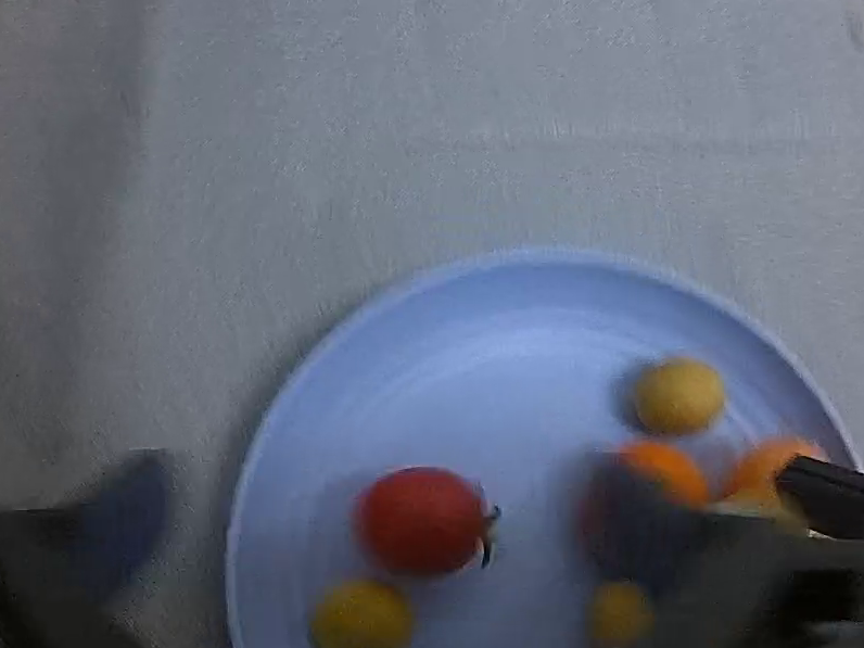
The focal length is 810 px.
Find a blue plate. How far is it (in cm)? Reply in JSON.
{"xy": [493, 369], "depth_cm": 24.7}
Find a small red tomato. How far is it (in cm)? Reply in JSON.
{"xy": [426, 521], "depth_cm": 19.8}
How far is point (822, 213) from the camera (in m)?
0.30
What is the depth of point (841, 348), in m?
0.27
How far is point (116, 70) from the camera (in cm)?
26.5
